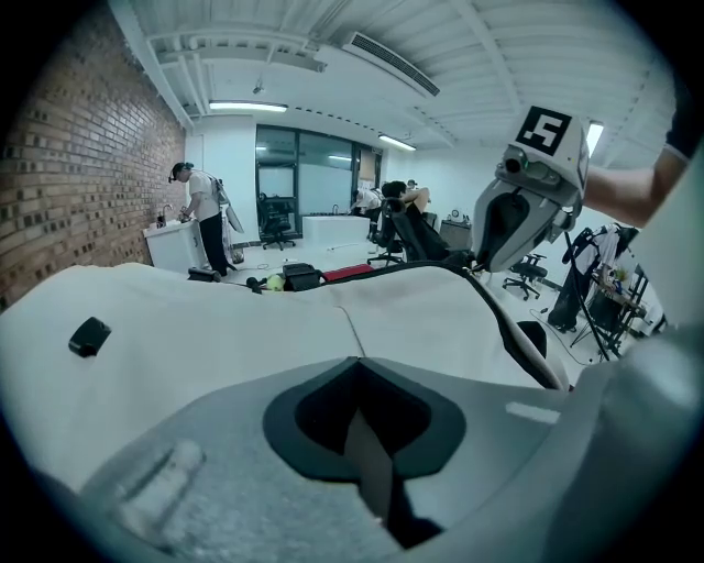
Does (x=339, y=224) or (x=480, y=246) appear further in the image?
(x=339, y=224)

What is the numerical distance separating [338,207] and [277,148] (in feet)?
6.49

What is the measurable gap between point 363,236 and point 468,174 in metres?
2.96

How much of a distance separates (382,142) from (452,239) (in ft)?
10.50

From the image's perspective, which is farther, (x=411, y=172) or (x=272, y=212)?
(x=411, y=172)

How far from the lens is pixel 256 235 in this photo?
3.09m

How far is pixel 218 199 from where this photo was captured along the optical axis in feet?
5.02

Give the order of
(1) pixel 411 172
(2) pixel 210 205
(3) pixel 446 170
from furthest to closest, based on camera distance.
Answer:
1. (1) pixel 411 172
2. (3) pixel 446 170
3. (2) pixel 210 205

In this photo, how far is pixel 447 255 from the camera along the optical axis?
54.97 inches

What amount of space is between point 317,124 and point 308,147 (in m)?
0.56

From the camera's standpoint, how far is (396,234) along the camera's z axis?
2189 millimetres

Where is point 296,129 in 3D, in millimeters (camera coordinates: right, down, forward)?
(-1268, -3234, 2795)

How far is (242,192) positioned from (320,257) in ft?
6.70

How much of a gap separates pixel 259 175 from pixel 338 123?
2085mm

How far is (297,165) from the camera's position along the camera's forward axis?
316.4 cm

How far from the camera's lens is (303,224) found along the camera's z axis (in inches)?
143.41

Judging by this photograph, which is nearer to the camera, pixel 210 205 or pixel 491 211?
pixel 491 211

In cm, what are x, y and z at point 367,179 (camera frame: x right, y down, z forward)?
(37.1, -269.0, 419.5)

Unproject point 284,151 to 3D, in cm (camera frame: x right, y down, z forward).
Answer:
(-149.4, -268.3, 287.6)

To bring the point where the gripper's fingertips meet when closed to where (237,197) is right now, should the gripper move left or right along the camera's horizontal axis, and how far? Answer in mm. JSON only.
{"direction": "left", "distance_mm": 2242}

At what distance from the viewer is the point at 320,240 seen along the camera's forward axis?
325.4cm

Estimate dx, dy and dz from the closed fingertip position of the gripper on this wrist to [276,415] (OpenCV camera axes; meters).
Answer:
(-0.035, -0.005, -0.065)

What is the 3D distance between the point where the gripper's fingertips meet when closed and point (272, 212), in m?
3.73

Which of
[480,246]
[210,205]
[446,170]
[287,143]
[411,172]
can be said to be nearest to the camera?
[480,246]

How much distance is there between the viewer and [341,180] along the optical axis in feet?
12.72

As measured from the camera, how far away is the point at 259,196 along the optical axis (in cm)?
284.7

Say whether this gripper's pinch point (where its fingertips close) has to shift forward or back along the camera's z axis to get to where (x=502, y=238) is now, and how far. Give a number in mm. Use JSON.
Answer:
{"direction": "forward", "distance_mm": 34}
